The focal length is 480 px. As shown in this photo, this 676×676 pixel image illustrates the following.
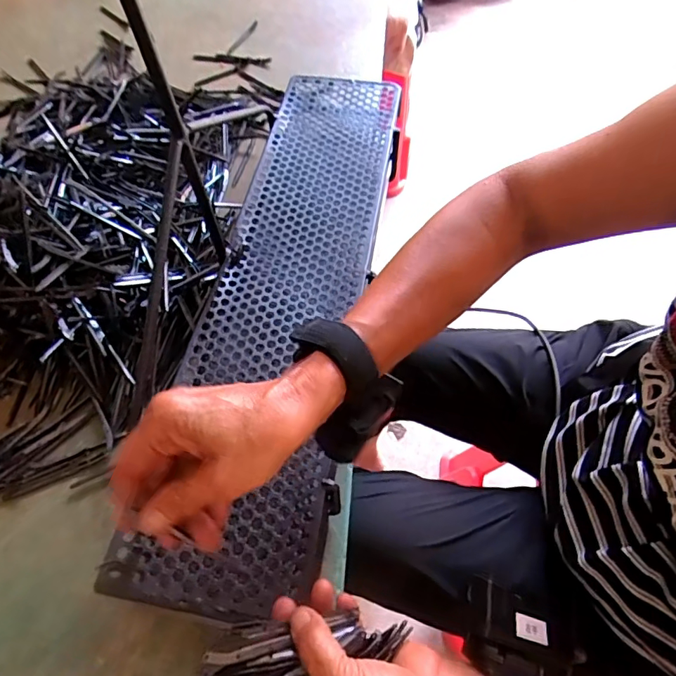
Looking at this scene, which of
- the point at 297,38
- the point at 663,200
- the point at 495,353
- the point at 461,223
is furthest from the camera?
the point at 297,38

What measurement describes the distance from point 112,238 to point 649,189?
47.5cm

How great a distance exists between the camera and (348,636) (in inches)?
11.22

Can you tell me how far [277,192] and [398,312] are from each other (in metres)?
0.275

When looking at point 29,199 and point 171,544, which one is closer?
point 171,544

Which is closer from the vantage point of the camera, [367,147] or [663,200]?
[663,200]

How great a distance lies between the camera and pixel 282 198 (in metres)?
0.513

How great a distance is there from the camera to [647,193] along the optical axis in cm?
27.5

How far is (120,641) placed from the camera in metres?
0.385

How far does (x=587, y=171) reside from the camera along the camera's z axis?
28.6 cm

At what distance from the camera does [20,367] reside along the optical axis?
49.1 centimetres

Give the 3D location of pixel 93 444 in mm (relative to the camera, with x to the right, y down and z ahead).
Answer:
(-234, 102, 457)

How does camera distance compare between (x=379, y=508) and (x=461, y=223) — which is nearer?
(x=461, y=223)

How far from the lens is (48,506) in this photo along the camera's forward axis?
43.4 cm

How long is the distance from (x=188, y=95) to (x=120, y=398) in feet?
1.531

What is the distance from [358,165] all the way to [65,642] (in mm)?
520

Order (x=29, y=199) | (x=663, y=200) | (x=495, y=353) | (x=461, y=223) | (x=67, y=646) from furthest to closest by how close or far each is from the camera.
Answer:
(x=495, y=353)
(x=29, y=199)
(x=67, y=646)
(x=461, y=223)
(x=663, y=200)

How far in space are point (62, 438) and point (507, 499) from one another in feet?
1.479

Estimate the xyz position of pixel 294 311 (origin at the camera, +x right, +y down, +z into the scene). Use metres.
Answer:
(-0.040, -0.024, 0.441)

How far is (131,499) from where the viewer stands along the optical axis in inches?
10.43

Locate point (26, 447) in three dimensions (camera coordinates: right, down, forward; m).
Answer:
(-0.294, 0.104, 0.451)

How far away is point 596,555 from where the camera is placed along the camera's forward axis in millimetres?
386

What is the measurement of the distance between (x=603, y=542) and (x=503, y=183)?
29.2 cm
